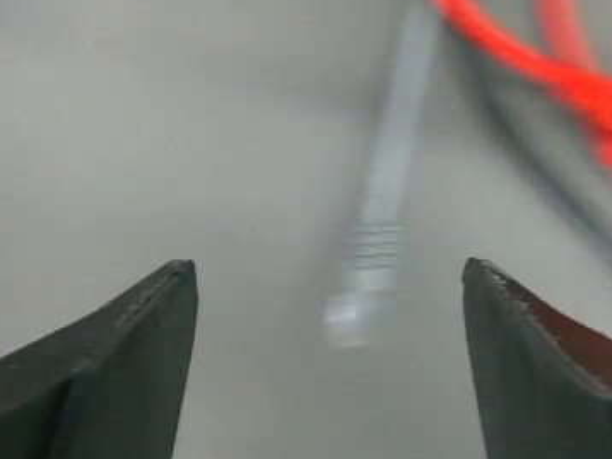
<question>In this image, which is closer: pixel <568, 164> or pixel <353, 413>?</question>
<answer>pixel <568, 164></answer>
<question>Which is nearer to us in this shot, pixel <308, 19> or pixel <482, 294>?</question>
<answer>pixel <482, 294></answer>
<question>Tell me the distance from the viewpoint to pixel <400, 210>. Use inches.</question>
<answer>9.3 inches</answer>
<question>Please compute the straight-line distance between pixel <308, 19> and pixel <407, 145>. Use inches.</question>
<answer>2.2 inches</answer>
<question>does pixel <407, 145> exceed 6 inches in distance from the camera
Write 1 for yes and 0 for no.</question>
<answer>1</answer>
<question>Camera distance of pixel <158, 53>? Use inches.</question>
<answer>9.8 inches</answer>
